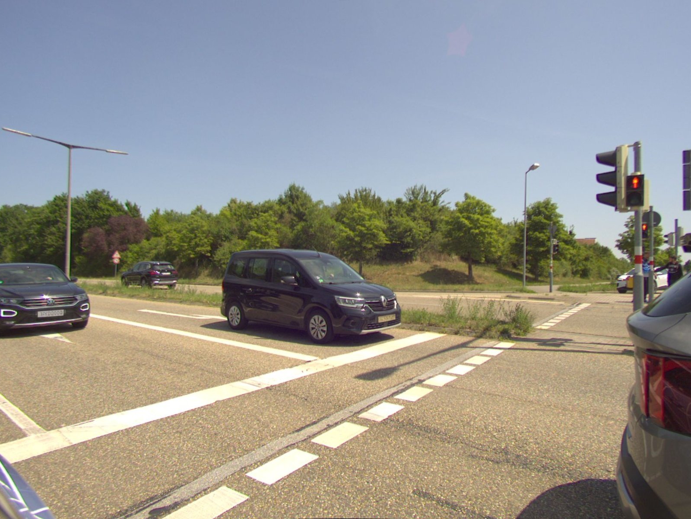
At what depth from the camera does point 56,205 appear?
233ft

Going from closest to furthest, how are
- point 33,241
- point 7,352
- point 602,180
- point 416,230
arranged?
1. point 7,352
2. point 602,180
3. point 416,230
4. point 33,241

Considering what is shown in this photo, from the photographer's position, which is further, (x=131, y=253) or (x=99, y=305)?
(x=131, y=253)

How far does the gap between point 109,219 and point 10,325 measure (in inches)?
2251

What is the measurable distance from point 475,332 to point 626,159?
4.08m

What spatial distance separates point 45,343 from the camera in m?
8.31

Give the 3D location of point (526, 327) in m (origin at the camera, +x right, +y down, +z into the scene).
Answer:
(3.74, 1.35, 8.88)

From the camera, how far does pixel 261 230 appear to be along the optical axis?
37.9 m

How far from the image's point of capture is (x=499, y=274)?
40346 mm

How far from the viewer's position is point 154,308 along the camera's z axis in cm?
1518

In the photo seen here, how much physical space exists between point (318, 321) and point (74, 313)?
6016 mm

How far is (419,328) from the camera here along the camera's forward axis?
957 cm

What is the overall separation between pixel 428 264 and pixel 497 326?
30.8m

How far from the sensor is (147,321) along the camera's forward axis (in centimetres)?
1160

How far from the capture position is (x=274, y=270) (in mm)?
9247

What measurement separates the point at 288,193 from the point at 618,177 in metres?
44.8

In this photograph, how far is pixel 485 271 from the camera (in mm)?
39908

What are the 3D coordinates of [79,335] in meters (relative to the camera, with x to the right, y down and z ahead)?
(-5.59, 1.55, 9.09)

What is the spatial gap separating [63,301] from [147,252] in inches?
1907

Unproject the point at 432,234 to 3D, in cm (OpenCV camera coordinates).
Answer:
(846, -240, 4196)

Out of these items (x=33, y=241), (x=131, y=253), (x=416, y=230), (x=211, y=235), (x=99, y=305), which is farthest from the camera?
(x=33, y=241)

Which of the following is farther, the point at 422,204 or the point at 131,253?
the point at 131,253

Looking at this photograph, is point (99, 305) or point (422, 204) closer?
point (99, 305)
